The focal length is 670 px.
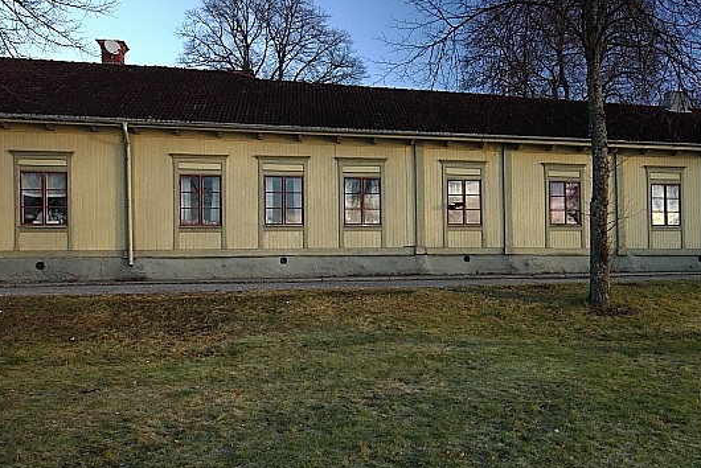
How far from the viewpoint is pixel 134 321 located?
1228 centimetres

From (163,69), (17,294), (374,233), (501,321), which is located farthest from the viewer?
(163,69)

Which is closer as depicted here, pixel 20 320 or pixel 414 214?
pixel 20 320

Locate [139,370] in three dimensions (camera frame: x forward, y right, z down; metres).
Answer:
(8.87, -2.54, 1.70)

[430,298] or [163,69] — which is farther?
[163,69]

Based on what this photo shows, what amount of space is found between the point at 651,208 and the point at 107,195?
16810mm

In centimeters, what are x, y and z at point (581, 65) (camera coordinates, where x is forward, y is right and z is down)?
(1396, 497, -365)

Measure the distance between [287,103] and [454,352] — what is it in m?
14.8

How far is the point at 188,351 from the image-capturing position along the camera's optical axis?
33.0 ft

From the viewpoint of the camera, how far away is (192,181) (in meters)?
20.3

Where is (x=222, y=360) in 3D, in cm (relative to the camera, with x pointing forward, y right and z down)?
(926, -163, 167)

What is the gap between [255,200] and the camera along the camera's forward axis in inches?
802

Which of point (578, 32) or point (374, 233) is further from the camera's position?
point (374, 233)

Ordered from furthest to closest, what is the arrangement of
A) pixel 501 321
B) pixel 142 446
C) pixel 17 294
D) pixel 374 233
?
pixel 374 233
pixel 17 294
pixel 501 321
pixel 142 446

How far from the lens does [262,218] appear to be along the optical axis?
2040 cm

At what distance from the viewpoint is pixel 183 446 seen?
18.6 ft

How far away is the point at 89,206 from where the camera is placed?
19819 mm

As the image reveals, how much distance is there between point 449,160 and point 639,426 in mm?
16182

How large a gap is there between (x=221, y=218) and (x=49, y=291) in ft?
18.6

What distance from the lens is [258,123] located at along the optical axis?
65.3ft

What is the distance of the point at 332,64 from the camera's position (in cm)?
3914

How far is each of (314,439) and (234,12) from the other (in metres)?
37.1

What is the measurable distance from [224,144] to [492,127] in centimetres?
834
